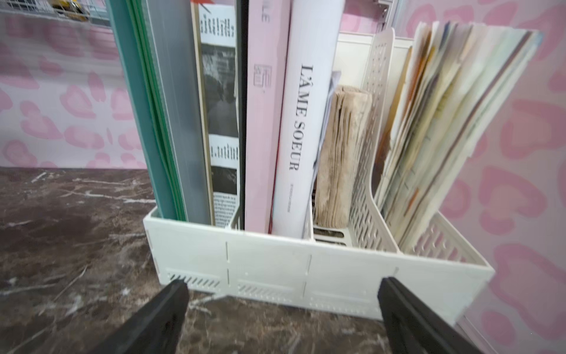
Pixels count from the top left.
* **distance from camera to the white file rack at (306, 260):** 7.4 inches
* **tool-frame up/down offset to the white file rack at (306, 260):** Down 2.5 inches
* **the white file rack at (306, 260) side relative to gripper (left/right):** Right
